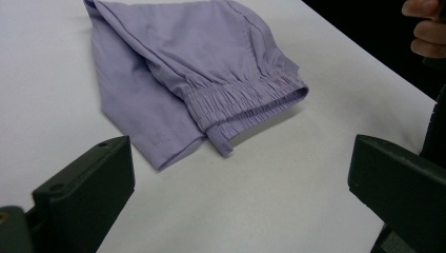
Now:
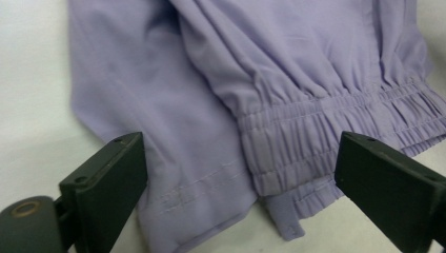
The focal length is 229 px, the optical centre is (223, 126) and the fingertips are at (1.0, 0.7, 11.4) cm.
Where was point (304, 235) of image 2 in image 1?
[233, 151]
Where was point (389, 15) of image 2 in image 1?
[257, 46]
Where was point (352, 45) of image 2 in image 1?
[241, 62]
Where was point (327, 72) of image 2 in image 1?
[226, 74]
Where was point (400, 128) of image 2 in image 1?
[271, 92]
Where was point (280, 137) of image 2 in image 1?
[204, 101]
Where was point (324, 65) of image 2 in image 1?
[224, 71]
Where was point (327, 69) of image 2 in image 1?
[226, 73]
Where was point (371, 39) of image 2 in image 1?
[252, 57]
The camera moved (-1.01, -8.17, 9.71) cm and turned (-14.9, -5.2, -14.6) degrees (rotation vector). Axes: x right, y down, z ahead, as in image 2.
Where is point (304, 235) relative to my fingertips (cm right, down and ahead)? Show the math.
In image 1: (233, 151)
Lens distortion: small
With the camera's turn undone = (233, 151) rotated by (14.9, 5.2, 14.6) degrees = (255, 96)
Parallax in y = 96 - 235 = -139 px
Pixels from centre = 96 - 126 = -30 px
Depth = (focal length * move down - pixels from centre * move ahead) / parallax = (229 * (-8.17) - (-30) * 9.71) / (-139) = (-1870.93 - (-291.3)) / (-139) = -1579.63 / (-139) = 11.4 cm
Right of the camera = (x - centre x) * depth / focal length = (304 - 223) * 11.4 / 229 = 4.0 cm
Down from the camera = (y - centre y) * depth / focal length = (235 - 126) * 11.4 / 229 = 5.4 cm
Offset = (right, down, depth) - fingertips = (4.0, 5.4, 11.4) - (1.0, 0.7, 11.4) = (3.0, 4.7, 0.0) cm
Would closing now pinch that exact spot? no
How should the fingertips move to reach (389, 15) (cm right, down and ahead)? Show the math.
In image 1: (257, 46)
Lens distortion: small
With the camera's turn undone = (257, 46) rotated by (14.9, 5.2, 14.6) degrees = (315, -15)
Parallax in x = 315 - 389 = -74 px
Pixels from centre = 315 - 223 = 92 px
Depth = (focal length * move right - pixels from centre * move ahead) / parallax = (229 * (-1.01) - 92 * 9.71) / (-74) = (-231.29 - 893.32) / (-74) = -1124.61 / (-74) = 15.2 cm
Right of the camera ≈ 11.2 cm
Down from the camera ≈ -7.4 cm
Offset = (right, down, depth) - fingertips = (11.2, -7.4, 15.2) - (1.0, 0.7, 11.4) = (10.2, -8.1, 3.8) cm
Would closing now pinch that exact spot? no
